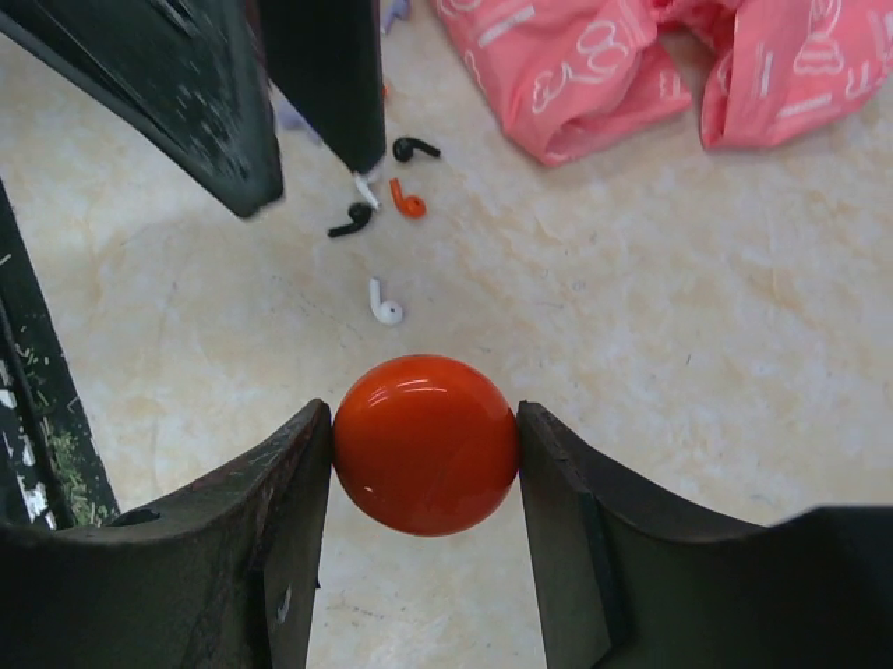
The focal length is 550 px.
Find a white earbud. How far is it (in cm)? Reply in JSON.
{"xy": [388, 312], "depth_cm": 34.1}
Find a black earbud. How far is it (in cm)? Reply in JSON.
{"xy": [405, 145], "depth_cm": 36.3}
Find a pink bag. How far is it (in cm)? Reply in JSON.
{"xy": [575, 75], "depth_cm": 33.6}
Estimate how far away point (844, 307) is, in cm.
40.2
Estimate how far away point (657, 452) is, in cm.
35.5
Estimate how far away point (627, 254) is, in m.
0.383
